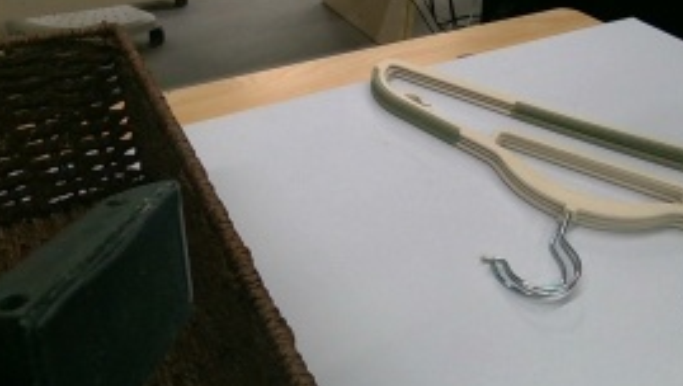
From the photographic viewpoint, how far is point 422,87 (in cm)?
51.8

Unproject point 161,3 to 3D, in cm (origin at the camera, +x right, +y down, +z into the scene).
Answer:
(-69.4, -73.4, 215.3)

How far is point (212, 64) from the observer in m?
1.796

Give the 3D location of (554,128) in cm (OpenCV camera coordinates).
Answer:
(18.7, -5.7, 46.9)

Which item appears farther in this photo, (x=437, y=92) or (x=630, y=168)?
(x=437, y=92)

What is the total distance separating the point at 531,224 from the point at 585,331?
0.290ft

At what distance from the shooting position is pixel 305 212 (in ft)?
1.253

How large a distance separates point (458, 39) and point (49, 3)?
42.83 inches

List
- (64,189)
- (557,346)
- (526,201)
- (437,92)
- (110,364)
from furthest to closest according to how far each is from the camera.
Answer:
1. (437,92)
2. (526,201)
3. (64,189)
4. (557,346)
5. (110,364)

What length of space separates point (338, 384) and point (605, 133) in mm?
317

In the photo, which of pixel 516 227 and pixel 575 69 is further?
pixel 575 69

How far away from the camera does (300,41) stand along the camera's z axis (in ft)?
6.400

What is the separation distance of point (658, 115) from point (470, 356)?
0.342 m

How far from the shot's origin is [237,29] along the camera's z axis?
201.8 cm

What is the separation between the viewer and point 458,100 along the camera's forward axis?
0.504m

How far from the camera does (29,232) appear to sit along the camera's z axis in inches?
13.82

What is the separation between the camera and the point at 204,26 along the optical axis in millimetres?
2019

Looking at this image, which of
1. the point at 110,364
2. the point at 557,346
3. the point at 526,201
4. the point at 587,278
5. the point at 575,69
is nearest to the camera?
the point at 110,364

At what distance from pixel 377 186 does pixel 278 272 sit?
4.17 inches

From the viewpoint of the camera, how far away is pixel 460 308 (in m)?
0.321

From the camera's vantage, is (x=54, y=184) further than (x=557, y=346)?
Yes

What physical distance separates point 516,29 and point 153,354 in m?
0.689

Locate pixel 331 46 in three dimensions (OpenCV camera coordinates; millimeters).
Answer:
(-33, -513, 1923)
